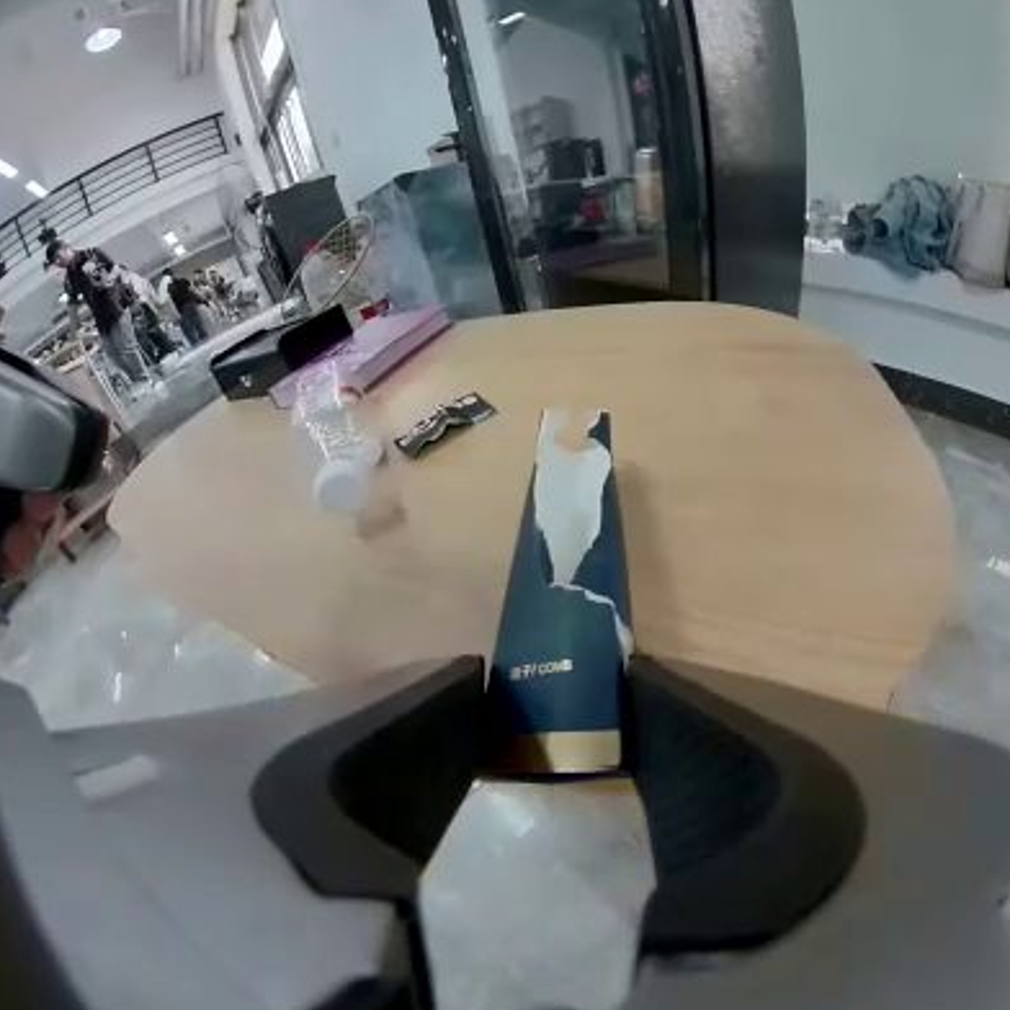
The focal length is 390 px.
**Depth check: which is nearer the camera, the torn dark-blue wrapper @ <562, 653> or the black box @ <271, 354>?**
The torn dark-blue wrapper

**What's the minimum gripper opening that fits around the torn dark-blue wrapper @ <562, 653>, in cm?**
About 3.5 cm

